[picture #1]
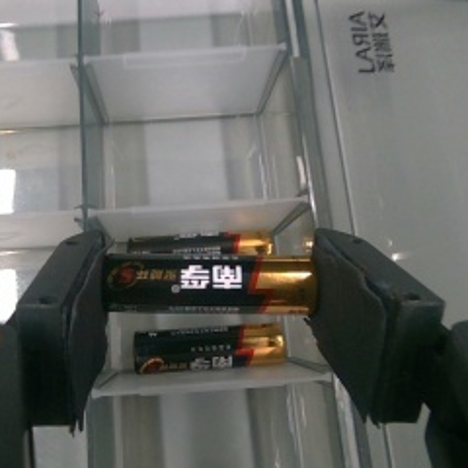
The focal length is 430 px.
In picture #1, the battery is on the left.
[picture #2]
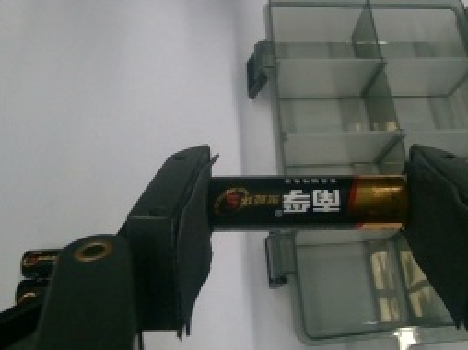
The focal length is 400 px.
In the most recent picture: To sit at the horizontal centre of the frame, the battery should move left.
